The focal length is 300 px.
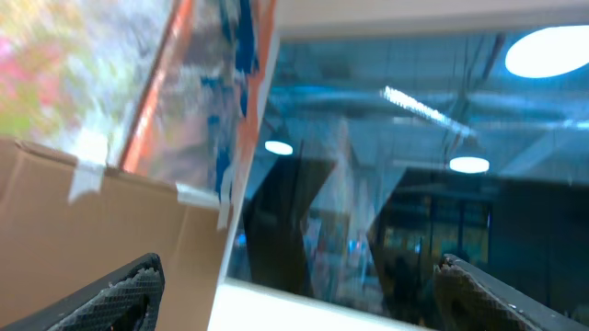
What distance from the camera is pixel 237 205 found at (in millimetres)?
994

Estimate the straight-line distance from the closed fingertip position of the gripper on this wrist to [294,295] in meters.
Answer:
0.858

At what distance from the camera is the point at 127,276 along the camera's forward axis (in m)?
0.079

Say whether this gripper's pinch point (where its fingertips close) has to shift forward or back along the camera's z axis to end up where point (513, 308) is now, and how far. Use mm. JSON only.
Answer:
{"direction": "back", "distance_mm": 35}

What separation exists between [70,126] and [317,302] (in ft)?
2.379

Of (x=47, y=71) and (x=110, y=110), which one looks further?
(x=110, y=110)

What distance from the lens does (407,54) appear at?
974 millimetres

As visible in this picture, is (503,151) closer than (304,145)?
Yes

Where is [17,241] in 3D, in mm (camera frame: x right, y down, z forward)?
(-405, 110, 430)

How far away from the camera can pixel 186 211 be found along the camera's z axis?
2.512ft

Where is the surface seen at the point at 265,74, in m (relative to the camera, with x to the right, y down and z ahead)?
(-0.115, -0.334, 1.098)

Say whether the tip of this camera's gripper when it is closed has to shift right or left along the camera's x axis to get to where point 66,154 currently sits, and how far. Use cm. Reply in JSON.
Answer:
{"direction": "left", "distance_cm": 37.6}

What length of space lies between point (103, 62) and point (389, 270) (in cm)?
82.0

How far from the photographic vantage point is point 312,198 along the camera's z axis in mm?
951

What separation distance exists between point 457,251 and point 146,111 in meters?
0.829

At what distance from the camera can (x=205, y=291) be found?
0.864 metres

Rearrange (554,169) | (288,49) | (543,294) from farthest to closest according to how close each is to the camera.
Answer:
(288,49), (554,169), (543,294)

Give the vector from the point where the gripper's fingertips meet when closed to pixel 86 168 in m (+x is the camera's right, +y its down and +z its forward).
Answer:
(-0.366, -0.028, 0.420)

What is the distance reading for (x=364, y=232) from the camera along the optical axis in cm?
86.8

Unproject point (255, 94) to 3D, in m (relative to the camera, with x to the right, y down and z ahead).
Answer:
(-0.145, -0.250, 1.047)

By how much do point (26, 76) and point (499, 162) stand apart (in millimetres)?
1026

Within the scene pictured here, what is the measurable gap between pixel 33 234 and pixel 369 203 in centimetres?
75.5

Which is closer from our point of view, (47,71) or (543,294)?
(47,71)

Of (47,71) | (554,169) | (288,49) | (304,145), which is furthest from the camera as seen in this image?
(288,49)

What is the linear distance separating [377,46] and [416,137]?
1.161 feet

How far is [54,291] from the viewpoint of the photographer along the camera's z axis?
48.1 cm

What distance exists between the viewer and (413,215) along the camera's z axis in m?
0.839
